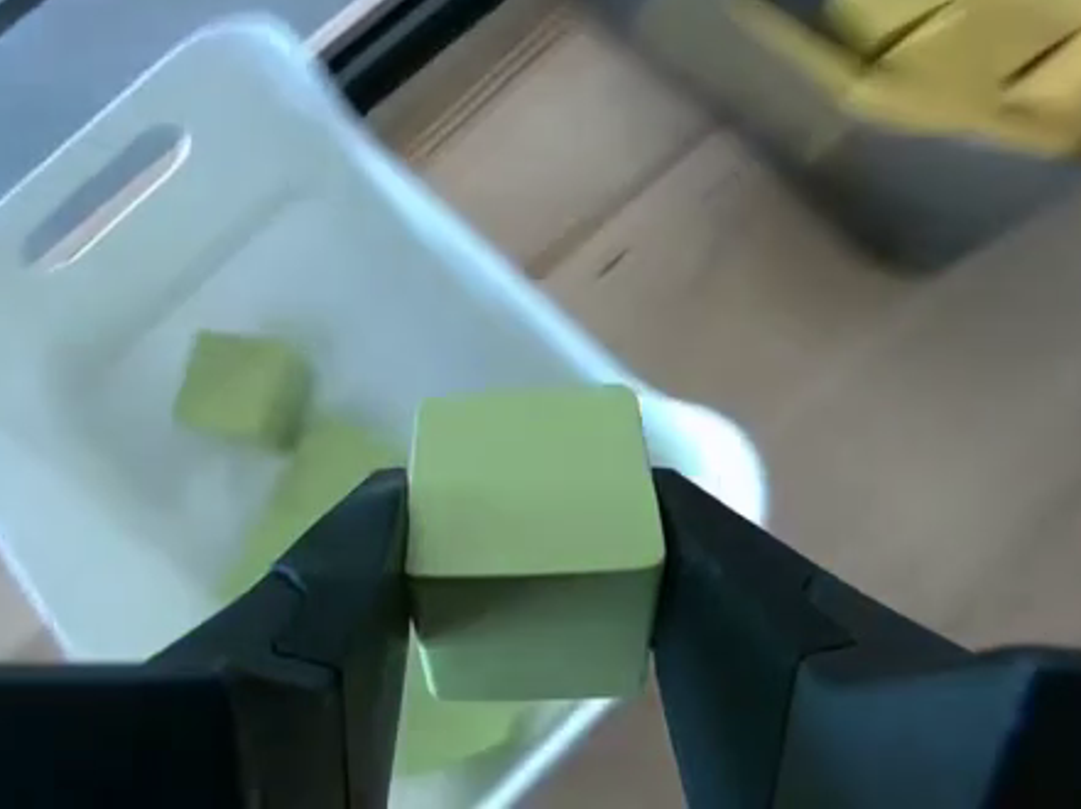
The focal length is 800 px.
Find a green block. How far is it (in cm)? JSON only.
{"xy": [533, 543], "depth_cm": 8.8}
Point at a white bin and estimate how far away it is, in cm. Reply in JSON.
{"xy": [131, 344], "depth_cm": 27.8}
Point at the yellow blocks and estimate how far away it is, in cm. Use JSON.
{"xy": [986, 13], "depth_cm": 23.5}
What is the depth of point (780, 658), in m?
0.07
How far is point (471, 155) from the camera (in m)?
0.28
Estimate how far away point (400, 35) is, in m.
0.28
